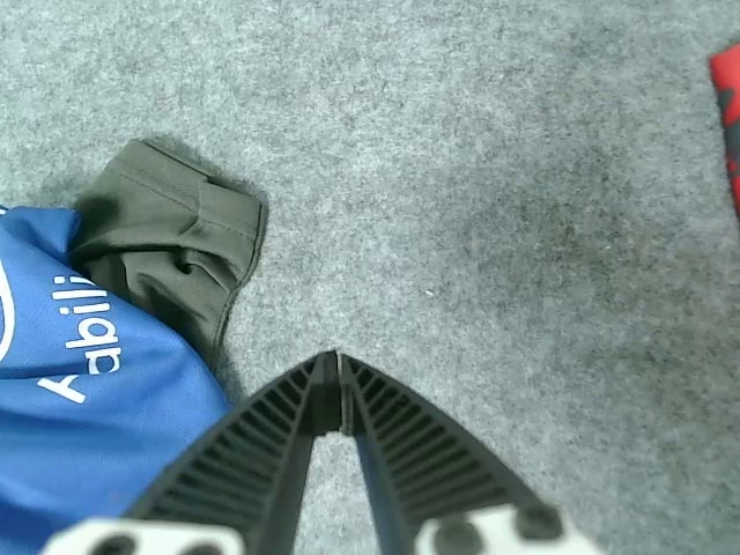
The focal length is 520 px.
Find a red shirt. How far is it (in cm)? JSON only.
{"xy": [727, 104], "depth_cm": 20.4}
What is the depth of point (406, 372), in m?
0.221
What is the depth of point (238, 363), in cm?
23.2
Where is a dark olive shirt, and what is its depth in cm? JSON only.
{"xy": [175, 248], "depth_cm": 22.1}
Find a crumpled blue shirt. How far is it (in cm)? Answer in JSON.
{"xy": [94, 394], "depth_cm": 20.1}
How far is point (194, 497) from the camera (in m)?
0.081
